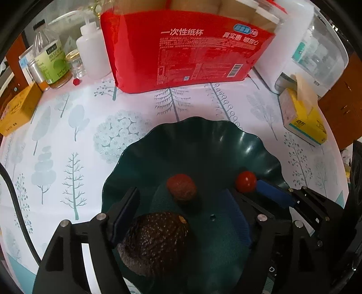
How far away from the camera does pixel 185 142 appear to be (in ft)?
0.566

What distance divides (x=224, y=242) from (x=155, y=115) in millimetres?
199

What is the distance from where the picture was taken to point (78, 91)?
0.692 feet

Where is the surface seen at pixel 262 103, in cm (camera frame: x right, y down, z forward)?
(17.8, -10.7, 24.8)

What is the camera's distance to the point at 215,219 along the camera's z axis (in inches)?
5.77

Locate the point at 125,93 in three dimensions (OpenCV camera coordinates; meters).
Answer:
(-0.096, -0.106, 0.215)

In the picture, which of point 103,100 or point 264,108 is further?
point 264,108

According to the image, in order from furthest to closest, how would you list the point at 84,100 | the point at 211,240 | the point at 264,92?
the point at 264,92 → the point at 84,100 → the point at 211,240

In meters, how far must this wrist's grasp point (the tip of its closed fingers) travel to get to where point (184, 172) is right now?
0.037

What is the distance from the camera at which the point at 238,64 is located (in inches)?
7.99

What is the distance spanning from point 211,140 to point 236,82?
18.5 centimetres

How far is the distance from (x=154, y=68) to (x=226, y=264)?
28.0 centimetres

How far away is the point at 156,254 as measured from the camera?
81 millimetres

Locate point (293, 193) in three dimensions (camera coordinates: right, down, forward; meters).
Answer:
(0.129, 0.046, 0.114)

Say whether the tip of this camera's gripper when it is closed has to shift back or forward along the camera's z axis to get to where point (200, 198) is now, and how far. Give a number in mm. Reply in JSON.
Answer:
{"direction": "forward", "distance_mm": 24}

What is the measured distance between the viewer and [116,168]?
0.139m

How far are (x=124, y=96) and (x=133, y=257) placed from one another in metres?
0.229

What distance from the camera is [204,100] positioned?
0.737 ft

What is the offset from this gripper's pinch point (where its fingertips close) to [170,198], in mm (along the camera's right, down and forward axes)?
(-11, 16, 22)

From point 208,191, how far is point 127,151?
10.4 cm

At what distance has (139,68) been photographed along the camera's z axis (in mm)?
160

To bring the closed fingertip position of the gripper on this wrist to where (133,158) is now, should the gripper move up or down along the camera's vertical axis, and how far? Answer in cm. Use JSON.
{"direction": "up", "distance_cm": 2.9}

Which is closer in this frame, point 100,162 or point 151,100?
point 100,162

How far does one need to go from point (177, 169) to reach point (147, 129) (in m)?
0.072

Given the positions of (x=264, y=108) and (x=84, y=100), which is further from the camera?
(x=264, y=108)

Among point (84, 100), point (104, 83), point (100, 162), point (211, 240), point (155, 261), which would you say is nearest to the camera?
point (155, 261)

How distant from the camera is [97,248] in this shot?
0.155 ft
